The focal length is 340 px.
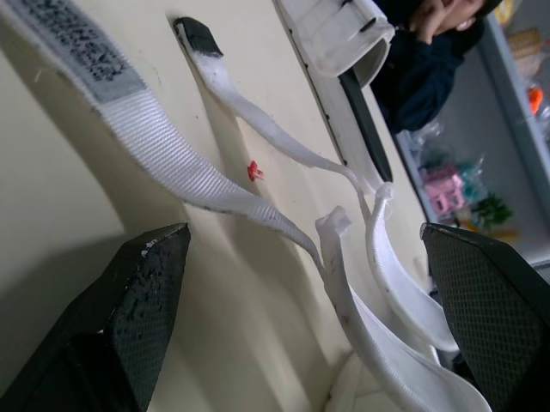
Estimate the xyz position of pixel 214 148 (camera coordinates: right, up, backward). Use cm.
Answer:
(-2.4, 2.3, -13.2)

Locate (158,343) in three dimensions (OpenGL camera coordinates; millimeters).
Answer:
(-26, -30, -74)

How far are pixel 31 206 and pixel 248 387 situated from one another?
0.255 ft

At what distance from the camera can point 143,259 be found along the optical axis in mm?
68

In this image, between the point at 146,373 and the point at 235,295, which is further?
the point at 235,295

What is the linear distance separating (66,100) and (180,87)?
0.050 meters

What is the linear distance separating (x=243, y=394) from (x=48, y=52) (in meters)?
0.105

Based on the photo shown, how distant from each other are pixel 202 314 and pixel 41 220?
0.157 feet

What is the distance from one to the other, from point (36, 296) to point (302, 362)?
0.099 m

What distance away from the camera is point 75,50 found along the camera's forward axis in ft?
0.270

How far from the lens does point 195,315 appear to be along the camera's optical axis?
94 millimetres

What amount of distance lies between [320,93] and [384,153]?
10.0 cm

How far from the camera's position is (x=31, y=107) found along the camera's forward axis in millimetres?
75

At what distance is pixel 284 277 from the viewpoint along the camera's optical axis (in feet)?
0.462

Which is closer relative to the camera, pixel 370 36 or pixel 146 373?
pixel 146 373

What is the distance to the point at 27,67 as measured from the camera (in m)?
0.076

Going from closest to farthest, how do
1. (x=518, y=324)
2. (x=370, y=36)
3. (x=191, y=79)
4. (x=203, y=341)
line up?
(x=518, y=324) < (x=203, y=341) < (x=191, y=79) < (x=370, y=36)

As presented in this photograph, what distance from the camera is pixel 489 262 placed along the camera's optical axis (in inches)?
2.75

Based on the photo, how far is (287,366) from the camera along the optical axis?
0.403 feet

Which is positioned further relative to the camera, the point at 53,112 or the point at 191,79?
the point at 191,79

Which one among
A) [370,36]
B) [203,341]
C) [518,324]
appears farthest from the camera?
[370,36]

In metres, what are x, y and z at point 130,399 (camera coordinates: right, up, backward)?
(-0.027, -0.036, -0.062)

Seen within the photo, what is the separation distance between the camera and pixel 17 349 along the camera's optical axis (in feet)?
0.198
